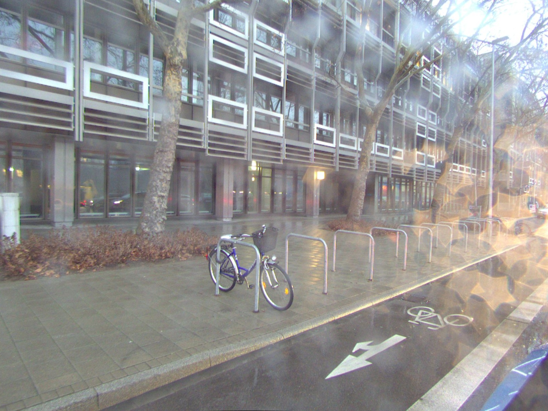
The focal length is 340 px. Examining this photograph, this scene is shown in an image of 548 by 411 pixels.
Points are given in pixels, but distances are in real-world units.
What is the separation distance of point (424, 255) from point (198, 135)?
1022 cm

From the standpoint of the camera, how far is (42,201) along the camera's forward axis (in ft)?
43.6

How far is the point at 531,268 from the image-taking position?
8.43 meters

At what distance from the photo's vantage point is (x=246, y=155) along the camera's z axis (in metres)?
15.9

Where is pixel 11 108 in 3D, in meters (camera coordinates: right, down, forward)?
(-8.13, -2.91, 9.94)

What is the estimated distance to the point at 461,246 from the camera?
38.5ft

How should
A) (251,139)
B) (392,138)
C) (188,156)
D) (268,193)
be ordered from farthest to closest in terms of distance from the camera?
1. (392,138)
2. (268,193)
3. (188,156)
4. (251,139)

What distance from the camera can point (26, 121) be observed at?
9.40m

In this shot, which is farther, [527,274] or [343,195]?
[343,195]

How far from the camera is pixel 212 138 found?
15643 mm

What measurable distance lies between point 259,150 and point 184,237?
10.1m

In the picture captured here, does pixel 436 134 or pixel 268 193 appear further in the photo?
pixel 436 134

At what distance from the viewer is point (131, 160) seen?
16.0 m

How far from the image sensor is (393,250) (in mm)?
10096

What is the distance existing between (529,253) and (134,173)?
60.9ft

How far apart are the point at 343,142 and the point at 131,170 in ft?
41.9

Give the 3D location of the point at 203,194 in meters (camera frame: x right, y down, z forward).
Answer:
(-4.87, -0.72, 23.13)

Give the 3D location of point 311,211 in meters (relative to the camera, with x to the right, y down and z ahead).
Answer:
(2.43, 0.40, 22.43)

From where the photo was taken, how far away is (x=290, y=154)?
19.7 meters

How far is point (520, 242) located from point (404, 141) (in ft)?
53.0

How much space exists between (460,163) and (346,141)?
21895 mm

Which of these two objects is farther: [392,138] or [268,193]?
[392,138]

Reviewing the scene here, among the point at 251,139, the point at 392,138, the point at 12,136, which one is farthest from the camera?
the point at 392,138
